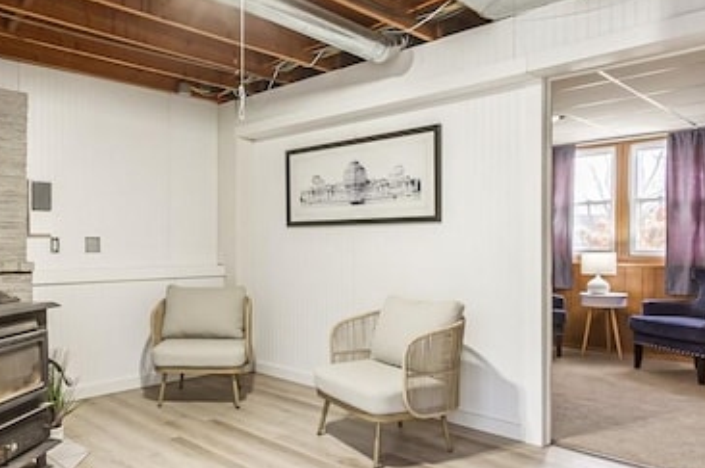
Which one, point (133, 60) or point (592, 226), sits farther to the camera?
point (592, 226)

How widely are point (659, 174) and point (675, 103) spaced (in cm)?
165

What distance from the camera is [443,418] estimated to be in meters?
3.54

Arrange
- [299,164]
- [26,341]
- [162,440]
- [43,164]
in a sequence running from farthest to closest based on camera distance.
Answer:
[299,164]
[43,164]
[162,440]
[26,341]

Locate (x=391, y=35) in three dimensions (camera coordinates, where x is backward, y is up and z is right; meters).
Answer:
(-4.01, 1.32, 0.23)

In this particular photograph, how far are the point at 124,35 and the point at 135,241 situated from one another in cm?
178

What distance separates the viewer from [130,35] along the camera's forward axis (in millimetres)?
3650

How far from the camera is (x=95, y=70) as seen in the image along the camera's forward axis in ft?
14.3

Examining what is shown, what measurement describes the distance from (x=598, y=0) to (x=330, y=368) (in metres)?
2.51

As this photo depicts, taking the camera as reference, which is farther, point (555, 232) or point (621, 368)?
point (555, 232)

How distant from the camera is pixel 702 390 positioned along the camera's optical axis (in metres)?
5.39

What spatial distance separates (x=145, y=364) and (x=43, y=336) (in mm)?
1868

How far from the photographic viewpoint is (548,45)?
139 inches

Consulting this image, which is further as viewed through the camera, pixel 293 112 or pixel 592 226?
pixel 592 226

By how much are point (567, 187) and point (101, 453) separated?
20.3ft

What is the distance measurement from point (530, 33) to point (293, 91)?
1877 millimetres

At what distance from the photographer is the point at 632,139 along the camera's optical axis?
727 centimetres

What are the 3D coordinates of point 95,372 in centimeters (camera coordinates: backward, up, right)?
(-431, -111, -205)

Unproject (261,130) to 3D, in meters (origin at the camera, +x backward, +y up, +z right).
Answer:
(-4.98, 0.90, -0.82)

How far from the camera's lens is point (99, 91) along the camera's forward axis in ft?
14.6

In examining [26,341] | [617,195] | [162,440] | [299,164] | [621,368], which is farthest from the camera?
[617,195]

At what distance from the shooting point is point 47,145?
4.10 meters

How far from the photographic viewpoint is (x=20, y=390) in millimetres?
2682
